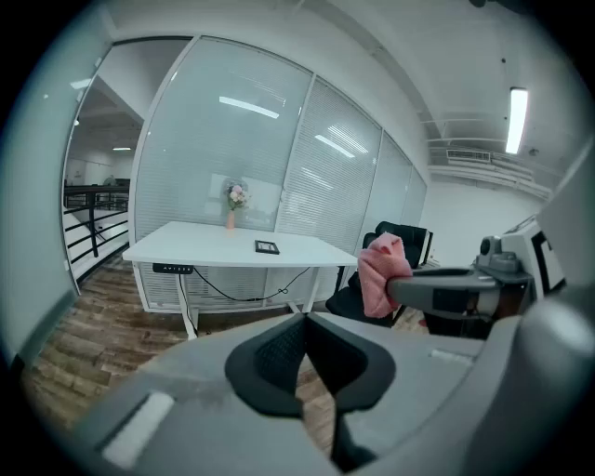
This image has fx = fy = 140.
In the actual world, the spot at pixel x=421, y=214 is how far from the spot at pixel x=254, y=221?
The distance is about 148 inches.

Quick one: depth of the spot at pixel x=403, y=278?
Estimated at 5 inches.

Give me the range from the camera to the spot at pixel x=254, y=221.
Roughly 43 inches.

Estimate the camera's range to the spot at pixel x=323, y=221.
It's 55 inches away.

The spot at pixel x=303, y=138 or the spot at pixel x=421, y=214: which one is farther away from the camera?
The more distant is the spot at pixel x=421, y=214.

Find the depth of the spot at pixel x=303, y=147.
42 inches.

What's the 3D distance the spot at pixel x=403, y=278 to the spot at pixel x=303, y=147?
About 50 inches, straight-line.

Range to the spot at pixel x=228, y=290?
45 inches from the camera.

